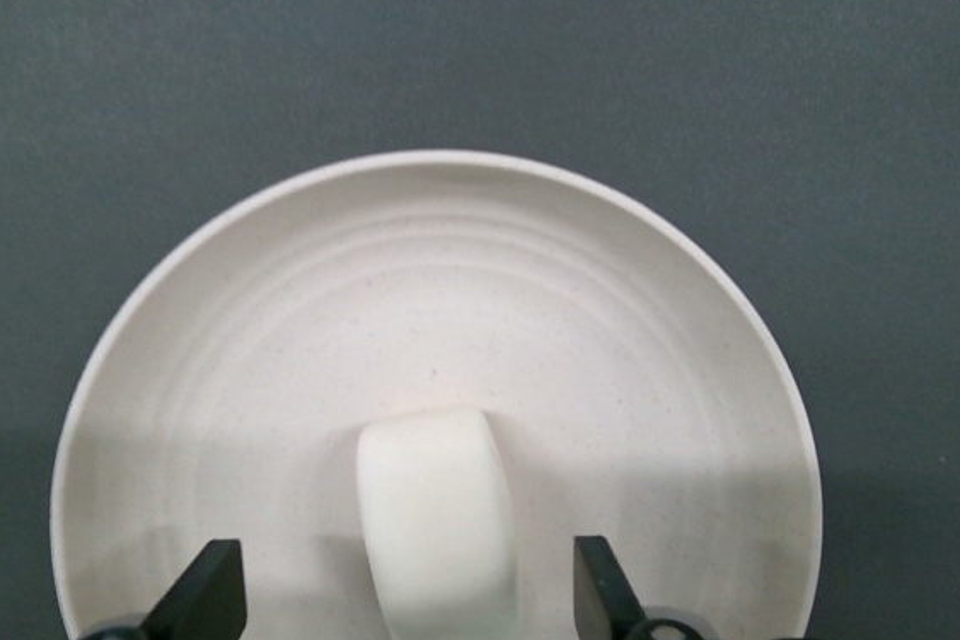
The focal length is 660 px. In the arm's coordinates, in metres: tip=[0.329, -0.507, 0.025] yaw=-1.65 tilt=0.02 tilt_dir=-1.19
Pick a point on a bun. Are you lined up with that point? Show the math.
Bun: pixel (433, 533)
Spot straight below the gripper: (411, 583)
Gap right in the picture ≈ 0.006 m
Gap up in the picture ≈ 0.013 m
Picture right, in the arm's axes = (cos(yaw), sin(yaw)) = (cos(-1.65), sin(-1.65)) = (-0.079, -0.997)
Picture up, in the arm's axes = (-sin(yaw), cos(yaw)) = (0.997, -0.079)
Move = gap right × picture right + gap up × picture up = 0.006 × (-0.079, -0.997) + 0.013 × (0.997, -0.079) = (0.012, -0.007) m
Target = tip + move = (0.329, -0.507) + (0.012, -0.007) = (0.341, -0.514) m
Distance to move = √(0.012² + (-0.007)²) = 0.014 m
Lined up (within 0.02 m)? 0.014 < 0.02, so yes
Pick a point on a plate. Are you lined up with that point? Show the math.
Plate: pixel (242, 350)
Spot straight below the gripper: (411, 583)
Gap right in the picture ≈ -0.045 m
Gap up in the picture ≈ 0.058 m
Picture right, in the arm's axes = (cos(yaw), sin(yaw)) = (cos(-1.65), sin(-1.65)) = (-0.079, -0.997)
Picture up, in the arm's axes = (-sin(yaw), cos(yaw)) = (0.997, -0.079)
Move = gap right × picture right + gap up × picture up = -0.045 × (-0.079, -0.997) + 0.058 × (0.997, -0.079) = (0.061, 0.040) m
Target = tip + move = (0.329, -0.507) + (0.061, 0.040) = (0.390, -0.467) m
Distance to move = √(0.061² + 0.040²) = 0.073 m
Lined up (within 0.02 m)? 0.073 ≥ 0.02, so no
